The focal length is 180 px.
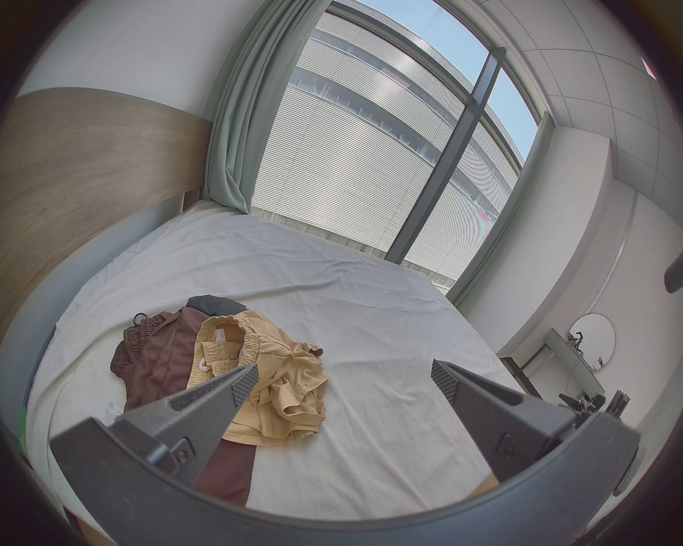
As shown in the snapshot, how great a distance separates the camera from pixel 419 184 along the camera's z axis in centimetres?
139.3

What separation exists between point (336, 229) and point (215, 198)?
2.881ft

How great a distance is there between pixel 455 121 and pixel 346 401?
79.98 inches

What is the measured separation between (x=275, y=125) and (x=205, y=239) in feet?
2.69

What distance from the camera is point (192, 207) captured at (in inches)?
31.85

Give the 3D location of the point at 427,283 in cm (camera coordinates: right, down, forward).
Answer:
(76.8, 8.7, 153.2)

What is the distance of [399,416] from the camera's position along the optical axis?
0.40 meters

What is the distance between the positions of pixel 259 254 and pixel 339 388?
611 mm

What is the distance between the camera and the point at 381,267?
1.34 meters

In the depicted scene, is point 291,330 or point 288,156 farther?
point 288,156

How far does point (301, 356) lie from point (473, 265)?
2077mm

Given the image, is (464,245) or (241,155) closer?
(241,155)

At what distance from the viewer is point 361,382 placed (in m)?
0.46

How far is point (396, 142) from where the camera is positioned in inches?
45.27

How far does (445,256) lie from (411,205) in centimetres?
66.7

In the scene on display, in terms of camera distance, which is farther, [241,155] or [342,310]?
[241,155]

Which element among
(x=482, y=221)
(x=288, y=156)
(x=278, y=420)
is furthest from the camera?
(x=482, y=221)

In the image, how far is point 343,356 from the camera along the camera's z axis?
51.0 centimetres

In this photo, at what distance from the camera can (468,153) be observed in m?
1.21

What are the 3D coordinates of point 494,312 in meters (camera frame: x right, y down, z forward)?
(1.639, 0.409, 1.588)

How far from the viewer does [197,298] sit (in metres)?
0.38

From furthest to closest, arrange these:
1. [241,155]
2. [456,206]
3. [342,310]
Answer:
[456,206] > [241,155] > [342,310]

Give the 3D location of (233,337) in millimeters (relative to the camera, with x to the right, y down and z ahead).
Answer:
(-227, 134, 346)
